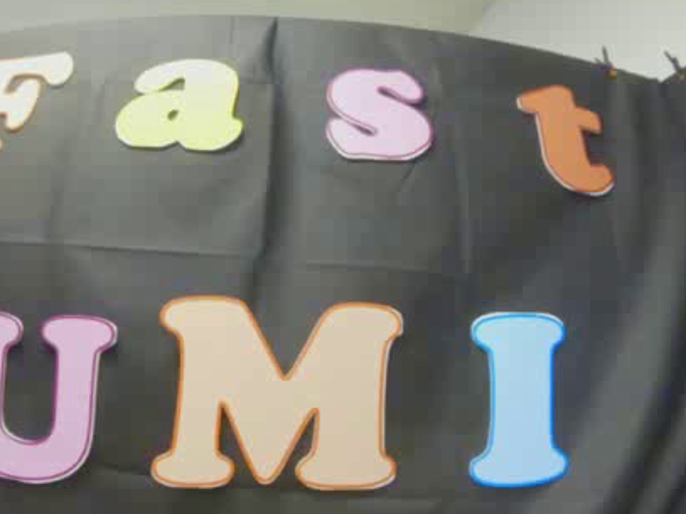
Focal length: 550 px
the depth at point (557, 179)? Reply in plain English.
The camera sees point (557, 179) at a depth of 103 cm.

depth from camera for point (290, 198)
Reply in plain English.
From where the picture was taken, point (290, 198) is about 90 cm away.

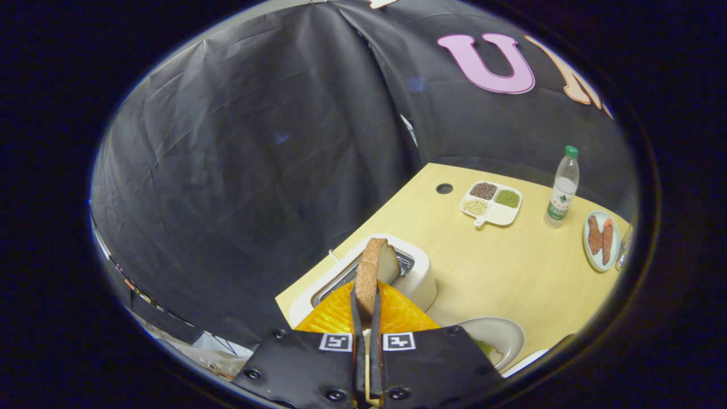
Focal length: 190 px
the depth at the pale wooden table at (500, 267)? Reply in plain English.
The camera sees the pale wooden table at (500, 267) at a depth of 30 cm.

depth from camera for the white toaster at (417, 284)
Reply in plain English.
From where the picture was taken, the white toaster at (417, 284) is about 20 cm away.

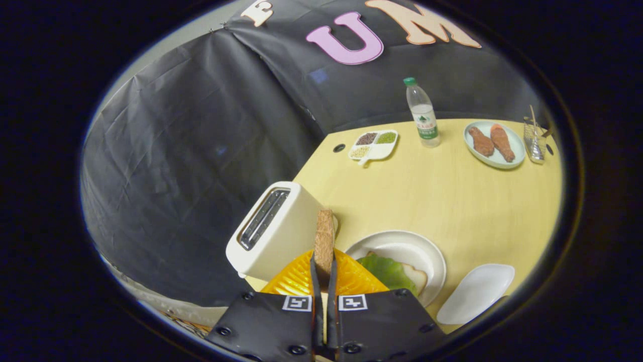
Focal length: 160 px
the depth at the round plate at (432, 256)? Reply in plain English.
The camera sees the round plate at (432, 256) at a depth of 21 cm.

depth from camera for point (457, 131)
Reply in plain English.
From where the picture was taken, point (457, 131) is about 36 cm away.

